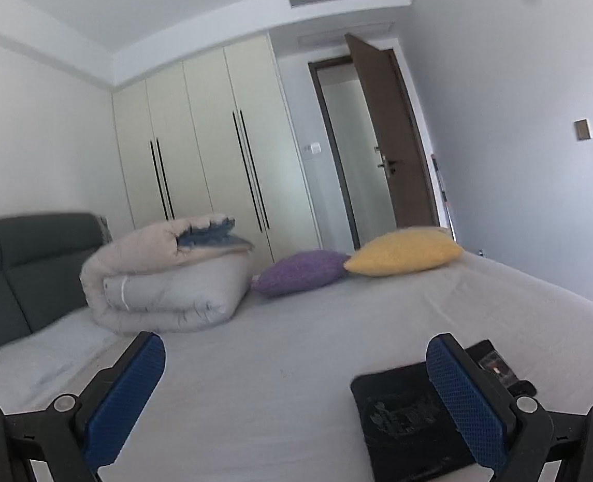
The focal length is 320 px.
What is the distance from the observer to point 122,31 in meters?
2.187

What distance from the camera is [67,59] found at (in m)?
1.756

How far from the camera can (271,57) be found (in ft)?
8.243

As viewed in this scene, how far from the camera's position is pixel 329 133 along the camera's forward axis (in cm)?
321.4

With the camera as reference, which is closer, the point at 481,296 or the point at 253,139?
the point at 481,296

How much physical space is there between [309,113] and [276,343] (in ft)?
9.382

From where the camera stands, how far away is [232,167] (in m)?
2.640

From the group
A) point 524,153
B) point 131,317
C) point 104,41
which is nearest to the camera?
point 131,317

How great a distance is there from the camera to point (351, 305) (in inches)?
37.94

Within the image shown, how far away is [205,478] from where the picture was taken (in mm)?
376

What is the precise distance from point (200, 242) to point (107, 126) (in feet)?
6.779

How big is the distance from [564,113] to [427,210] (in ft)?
6.048

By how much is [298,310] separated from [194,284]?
359 mm

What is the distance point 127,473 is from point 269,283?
86.4 centimetres

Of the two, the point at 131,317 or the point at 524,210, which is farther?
the point at 524,210

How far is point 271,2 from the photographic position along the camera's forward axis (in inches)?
94.07

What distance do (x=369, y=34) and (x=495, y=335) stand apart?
3.387 metres

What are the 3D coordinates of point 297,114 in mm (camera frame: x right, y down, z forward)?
(6, -1313, 3156)

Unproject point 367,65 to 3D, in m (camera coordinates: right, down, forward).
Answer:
(0.657, -1.646, 2.615)

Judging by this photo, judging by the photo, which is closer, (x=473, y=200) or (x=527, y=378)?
(x=527, y=378)

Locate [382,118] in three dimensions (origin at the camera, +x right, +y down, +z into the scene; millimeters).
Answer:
(754, -1082, 2617)

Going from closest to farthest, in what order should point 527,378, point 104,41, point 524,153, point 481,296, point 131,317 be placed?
point 527,378
point 481,296
point 131,317
point 524,153
point 104,41

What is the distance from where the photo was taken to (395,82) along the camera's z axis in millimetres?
2820
